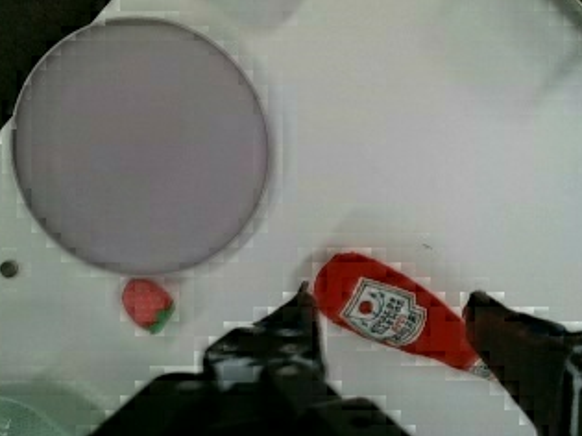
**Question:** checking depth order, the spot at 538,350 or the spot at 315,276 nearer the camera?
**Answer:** spot at 538,350

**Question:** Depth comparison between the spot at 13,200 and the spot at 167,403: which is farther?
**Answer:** spot at 13,200

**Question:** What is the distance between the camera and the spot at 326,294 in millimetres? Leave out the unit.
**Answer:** 558

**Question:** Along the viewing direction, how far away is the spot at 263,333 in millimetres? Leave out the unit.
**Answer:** 135

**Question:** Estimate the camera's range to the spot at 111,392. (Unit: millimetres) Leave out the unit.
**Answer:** 572

